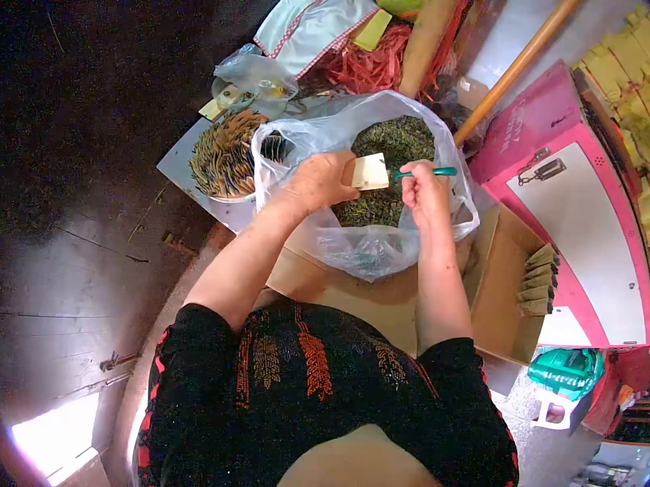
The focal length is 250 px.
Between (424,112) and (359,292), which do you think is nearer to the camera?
(424,112)

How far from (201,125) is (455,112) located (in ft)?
2.826

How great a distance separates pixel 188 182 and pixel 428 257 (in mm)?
475

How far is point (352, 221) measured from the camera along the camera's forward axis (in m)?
0.396

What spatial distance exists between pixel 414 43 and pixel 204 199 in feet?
1.872

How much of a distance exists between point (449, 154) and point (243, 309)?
0.397 metres

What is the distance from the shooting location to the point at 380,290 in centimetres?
45.0

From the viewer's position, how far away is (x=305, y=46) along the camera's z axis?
1.401 feet

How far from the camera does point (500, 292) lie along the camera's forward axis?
18.89 inches

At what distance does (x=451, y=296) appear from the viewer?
319 millimetres

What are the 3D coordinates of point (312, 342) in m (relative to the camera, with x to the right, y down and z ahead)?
(-0.016, 0.114, 0.271)

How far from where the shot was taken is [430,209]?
0.330 meters

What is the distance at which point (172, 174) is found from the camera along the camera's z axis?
1.498 feet

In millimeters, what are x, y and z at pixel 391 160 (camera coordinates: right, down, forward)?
(126, -160, 447)

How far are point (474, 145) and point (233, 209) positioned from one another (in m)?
0.791

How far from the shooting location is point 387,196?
423 millimetres

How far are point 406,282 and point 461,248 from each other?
217mm

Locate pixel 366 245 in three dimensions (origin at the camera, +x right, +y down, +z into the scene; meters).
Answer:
(0.061, 0.003, 0.368)

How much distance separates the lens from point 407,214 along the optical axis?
1.338ft
